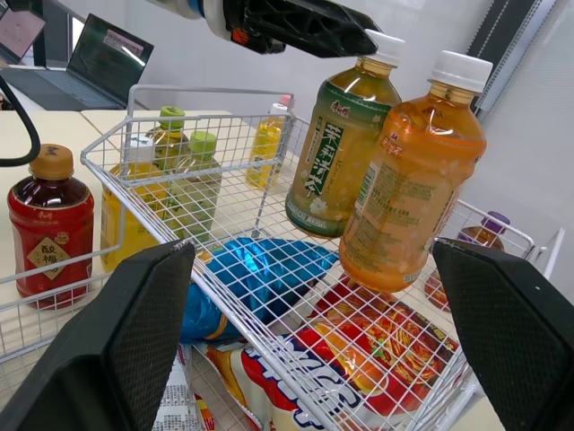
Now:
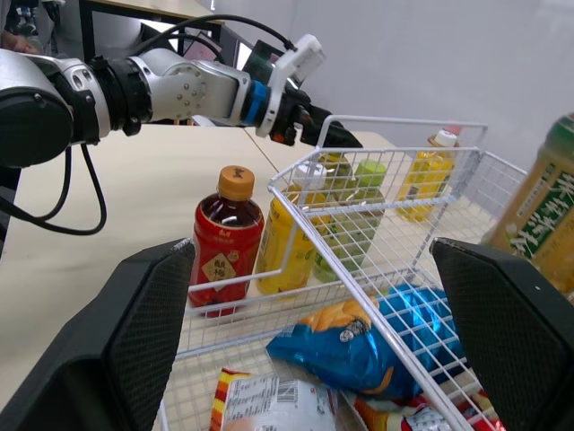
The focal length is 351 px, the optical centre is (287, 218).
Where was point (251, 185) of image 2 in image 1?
[70, 162]
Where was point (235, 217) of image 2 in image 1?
[59, 198]
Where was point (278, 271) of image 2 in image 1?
[116, 247]
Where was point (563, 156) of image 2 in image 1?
[326, 110]
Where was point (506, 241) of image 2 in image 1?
[302, 184]
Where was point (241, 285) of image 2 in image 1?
[81, 269]
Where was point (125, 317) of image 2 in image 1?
on the gripper
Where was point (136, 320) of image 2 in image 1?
on the gripper
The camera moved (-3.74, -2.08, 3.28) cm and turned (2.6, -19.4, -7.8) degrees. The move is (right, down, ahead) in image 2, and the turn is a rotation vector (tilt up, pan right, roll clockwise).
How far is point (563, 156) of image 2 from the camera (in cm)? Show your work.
Match in image 1: (326, 110)
Lens distortion: too large to triangulate
Estimated depth ≈ 19.3 cm
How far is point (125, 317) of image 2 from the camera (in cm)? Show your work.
Match in image 1: it moves with the camera, so can't triangulate
Estimated depth ≈ 6.2 cm
